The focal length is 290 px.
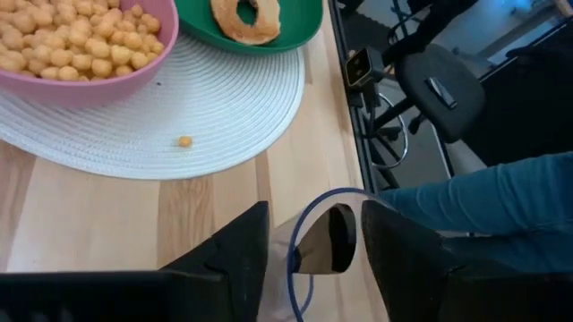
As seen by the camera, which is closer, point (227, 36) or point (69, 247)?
point (69, 247)

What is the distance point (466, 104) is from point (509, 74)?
73.0cm

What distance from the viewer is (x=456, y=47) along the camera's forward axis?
3.00 meters

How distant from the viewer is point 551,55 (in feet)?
4.89

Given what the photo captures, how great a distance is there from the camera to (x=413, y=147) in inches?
79.65

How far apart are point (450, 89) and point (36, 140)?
1350 mm

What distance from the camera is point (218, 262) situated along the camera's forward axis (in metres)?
0.06

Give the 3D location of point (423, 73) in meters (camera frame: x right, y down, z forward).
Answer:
(0.536, -0.363, 1.158)

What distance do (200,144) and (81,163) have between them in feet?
0.33

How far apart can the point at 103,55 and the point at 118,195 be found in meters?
0.11

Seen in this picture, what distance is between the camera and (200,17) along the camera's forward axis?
334 millimetres

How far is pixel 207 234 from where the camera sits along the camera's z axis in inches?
10.18

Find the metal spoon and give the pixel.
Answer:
[320, 241]

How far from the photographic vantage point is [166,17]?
244 millimetres

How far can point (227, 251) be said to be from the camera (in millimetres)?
67

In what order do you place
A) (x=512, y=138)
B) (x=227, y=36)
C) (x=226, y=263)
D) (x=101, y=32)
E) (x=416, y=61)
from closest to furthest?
(x=226, y=263)
(x=101, y=32)
(x=227, y=36)
(x=416, y=61)
(x=512, y=138)

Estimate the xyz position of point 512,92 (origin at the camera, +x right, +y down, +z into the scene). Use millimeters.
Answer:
(1303, -418, 1675)

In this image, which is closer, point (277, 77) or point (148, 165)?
point (148, 165)
